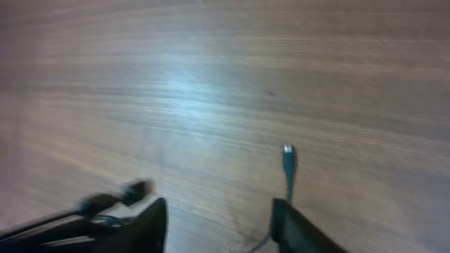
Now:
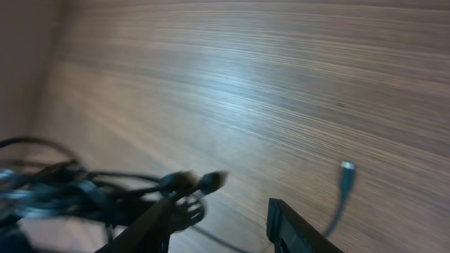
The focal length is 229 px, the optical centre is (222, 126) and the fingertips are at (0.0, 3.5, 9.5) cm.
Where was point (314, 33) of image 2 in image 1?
[238, 30]
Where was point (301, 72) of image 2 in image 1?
[232, 68]
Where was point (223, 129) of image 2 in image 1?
[168, 135]
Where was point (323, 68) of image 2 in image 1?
[251, 62]
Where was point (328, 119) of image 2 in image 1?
[262, 108]
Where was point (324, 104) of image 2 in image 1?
[257, 95]
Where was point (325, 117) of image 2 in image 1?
[260, 107]
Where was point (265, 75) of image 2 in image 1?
[199, 75]
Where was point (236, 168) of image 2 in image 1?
[186, 171]
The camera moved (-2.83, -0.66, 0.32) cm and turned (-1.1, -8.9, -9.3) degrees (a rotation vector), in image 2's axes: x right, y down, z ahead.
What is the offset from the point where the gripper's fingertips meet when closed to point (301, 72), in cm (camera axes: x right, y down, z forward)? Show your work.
In image 1: (232, 68)
Lens distortion: small
With the camera's turn undone = (232, 68) rotated by (1.1, 8.9, 9.3) degrees = (278, 67)
Disparity in x = 278 − 301 = -23 px
Pixels from centre = 278 − 222 = 56 px
Depth = (focal length × move right − pixels from centre × move ahead) / disparity = (229 × (-2.83) − 56 × 0.32) / (-23) = (-648.07 − 17.92) / (-23) = -665.99 / (-23) = 29.0 cm
Right of the camera = (x − centre x) × depth / focal length = (301 − 222) × 29.0 / 229 = 10.0 cm
Down from the camera = (y − centre y) × depth / focal length = (72 − 126) × 29.0 / 229 = -6.8 cm
Offset = (right, down, depth) − fingertips = (10.0, -6.8, 29.0) − (0.0, 3.5, 9.5) = (10.0, -10.3, 19.5) cm
If I closed now, would that point be between the fingertips? no
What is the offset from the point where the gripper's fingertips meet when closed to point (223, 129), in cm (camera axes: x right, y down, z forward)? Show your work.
In image 1: (168, 135)
Lens distortion: small
With the camera's turn undone = (168, 135) rotated by (1.1, 8.9, 9.3) degrees = (204, 125)
Disparity in x = 204 − 223 = -19 px
Pixels from centre = 204 − 222 = -18 px
Depth = (focal length × move right − pixels from centre × move ahead) / disparity = (229 × (-2.83) − (-18) × 0.32) / (-19) = (-648.07 − (-5.76)) / (-19) = -642.31 / (-19) = 33.8 cm
Right of the camera = (x − centre x) × depth / focal length = (223 − 222) × 33.8 / 229 = 0.1 cm
Down from the camera = (y − centre y) × depth / focal length = (129 − 126) × 33.8 / 229 = 0.4 cm
Offset = (right, down, depth) − fingertips = (0.1, 0.4, 33.8) − (0.0, 3.5, 9.5) = (0.1, -3.1, 24.3) cm
If I closed now, would that point be between the fingertips? no
